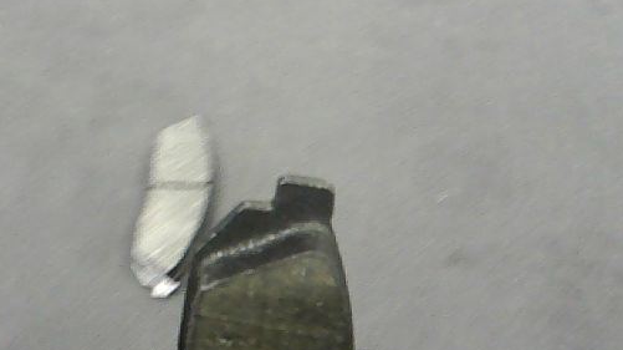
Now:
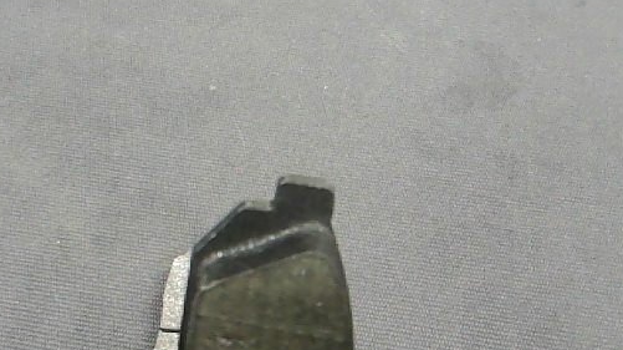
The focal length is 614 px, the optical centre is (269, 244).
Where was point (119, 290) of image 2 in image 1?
[112, 160]
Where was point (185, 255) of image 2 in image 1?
[169, 126]
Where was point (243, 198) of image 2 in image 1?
[217, 83]
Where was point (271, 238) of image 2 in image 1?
moved
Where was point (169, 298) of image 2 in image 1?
[156, 158]
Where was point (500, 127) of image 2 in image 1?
[443, 17]
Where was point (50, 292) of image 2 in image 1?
[50, 163]
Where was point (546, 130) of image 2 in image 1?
[483, 17]
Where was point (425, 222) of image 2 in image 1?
[379, 95]
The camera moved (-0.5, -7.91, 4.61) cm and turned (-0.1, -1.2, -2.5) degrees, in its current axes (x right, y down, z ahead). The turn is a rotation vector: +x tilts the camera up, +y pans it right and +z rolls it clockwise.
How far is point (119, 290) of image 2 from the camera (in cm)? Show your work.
Same point in image 1: (112, 160)
Lens distortion: small
Without the rotation = (112, 160) rotated by (0.1, 1.2, 2.5) degrees = (129, 153)
Shift in y = 153 - 290 = -137 px
Pixels from centre = 153 - 244 = -91 px
Depth = (focal length * move down - pixels from centre * move ahead) / shift = (614 * (-7.91) - (-91) * 4.61) / (-137) = (-4856.74 - (-419.51)) / (-137) = -4437.23 / (-137) = 32.4 cm
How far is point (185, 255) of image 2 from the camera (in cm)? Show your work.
Same point in image 1: (169, 126)
Lens distortion: small
Without the rotation = (169, 126) rotated by (0.1, 1.2, 2.5) degrees = (187, 121)
Shift in y = 121 - 255 = -134 px
Pixels from centre = 121 - 244 = -123 px
Depth = (focal length * move down - pixels from centre * move ahead) / shift = (614 * (-7.91) - (-123) * 4.61) / (-134) = (-4856.74 - (-567.03)) / (-134) = -4289.71 / (-134) = 32.0 cm
